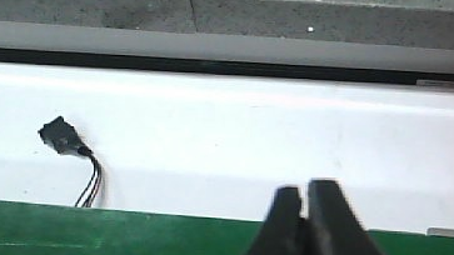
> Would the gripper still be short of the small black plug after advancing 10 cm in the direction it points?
Yes
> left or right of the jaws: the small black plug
Left
